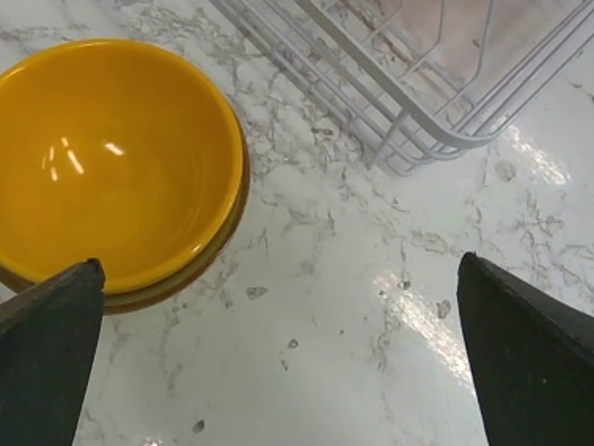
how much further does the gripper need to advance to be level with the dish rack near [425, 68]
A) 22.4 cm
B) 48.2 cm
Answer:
A) 22.4 cm
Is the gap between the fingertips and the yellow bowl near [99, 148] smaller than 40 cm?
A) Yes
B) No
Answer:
A) Yes
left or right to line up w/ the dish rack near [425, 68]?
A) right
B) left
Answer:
A) right
